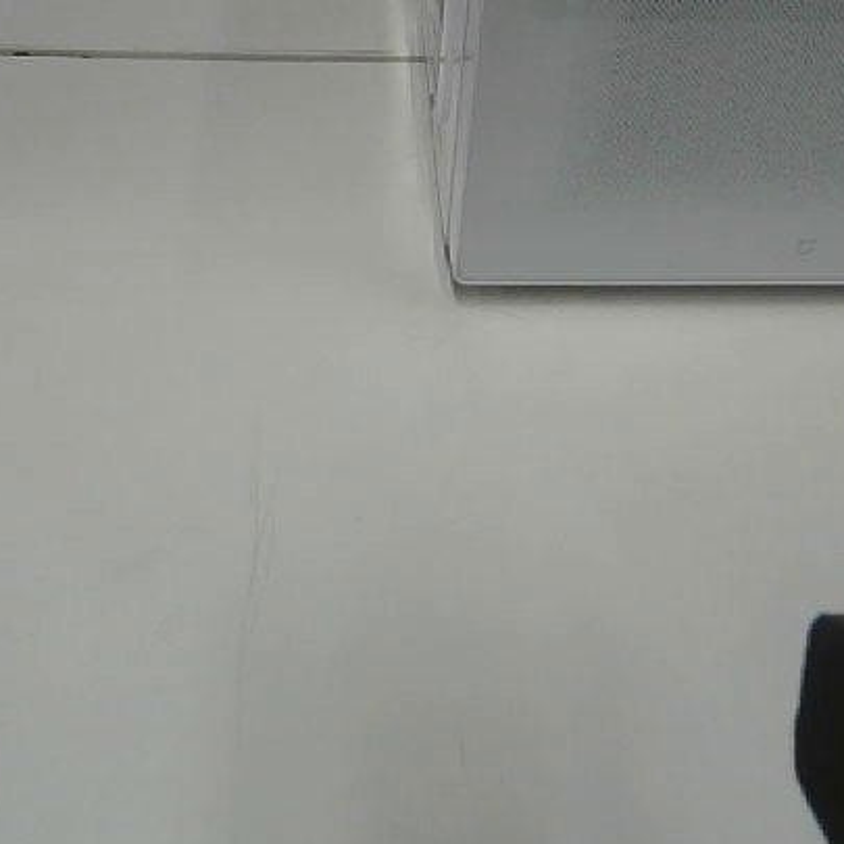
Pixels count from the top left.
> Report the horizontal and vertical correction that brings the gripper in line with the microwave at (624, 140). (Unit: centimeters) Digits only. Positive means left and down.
[-11.0, -3.9]
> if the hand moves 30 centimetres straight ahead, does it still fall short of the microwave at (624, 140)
Yes
